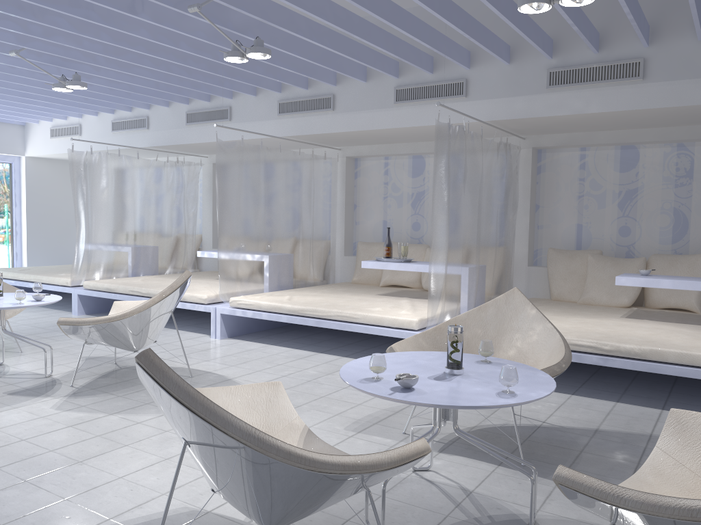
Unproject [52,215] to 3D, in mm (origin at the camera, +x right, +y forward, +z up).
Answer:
(-4665, 9500, 734)

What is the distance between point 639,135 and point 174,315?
17.0 feet

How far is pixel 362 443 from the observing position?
306 cm

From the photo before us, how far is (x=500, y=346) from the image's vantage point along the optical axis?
3388mm

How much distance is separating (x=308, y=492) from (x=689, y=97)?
13.6ft

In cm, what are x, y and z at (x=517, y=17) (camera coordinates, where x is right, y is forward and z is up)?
(114, 412, 167)

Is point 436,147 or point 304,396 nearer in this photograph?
point 304,396

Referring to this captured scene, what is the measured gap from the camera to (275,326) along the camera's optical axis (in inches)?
248

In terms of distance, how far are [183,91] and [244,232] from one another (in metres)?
1.92

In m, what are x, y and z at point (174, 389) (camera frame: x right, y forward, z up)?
(-0.47, 1.62, -0.34)

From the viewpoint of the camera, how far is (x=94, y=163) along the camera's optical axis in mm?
6973

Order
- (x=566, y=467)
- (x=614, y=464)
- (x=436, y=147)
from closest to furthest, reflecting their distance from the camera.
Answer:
(x=566, y=467), (x=614, y=464), (x=436, y=147)

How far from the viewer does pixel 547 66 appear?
4902mm

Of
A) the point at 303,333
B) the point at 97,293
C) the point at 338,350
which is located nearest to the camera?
the point at 338,350

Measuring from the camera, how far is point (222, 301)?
6008mm

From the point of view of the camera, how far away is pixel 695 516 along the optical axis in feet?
4.52

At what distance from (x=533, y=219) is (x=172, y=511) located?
4.81 m

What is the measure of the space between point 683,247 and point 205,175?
19.5ft

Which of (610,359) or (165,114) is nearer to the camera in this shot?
(610,359)

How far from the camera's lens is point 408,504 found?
2.41 metres

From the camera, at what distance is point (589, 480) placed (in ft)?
5.15

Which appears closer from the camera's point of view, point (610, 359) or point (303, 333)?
point (610, 359)

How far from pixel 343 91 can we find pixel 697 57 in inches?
120
